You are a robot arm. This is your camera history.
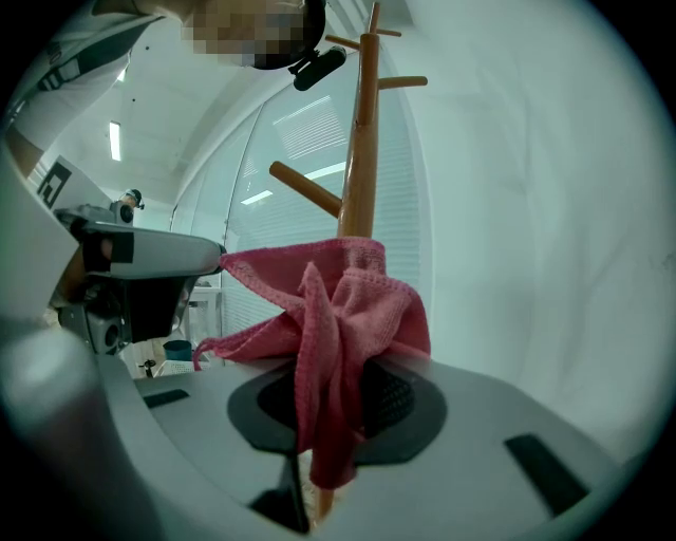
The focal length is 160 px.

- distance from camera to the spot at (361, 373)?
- 9.1 cm
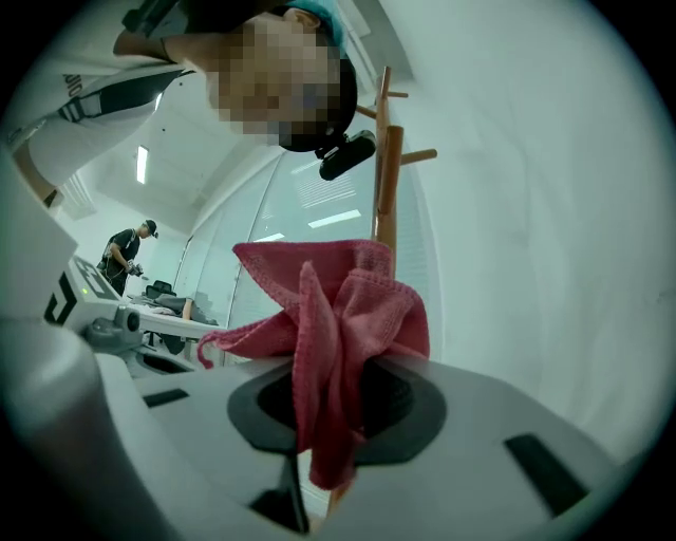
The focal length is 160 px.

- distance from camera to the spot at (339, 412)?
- 7.7 cm
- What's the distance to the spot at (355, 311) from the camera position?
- 9.1 cm
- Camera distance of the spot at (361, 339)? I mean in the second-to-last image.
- 9.1 cm
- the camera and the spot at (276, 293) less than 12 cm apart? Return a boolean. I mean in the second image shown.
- true
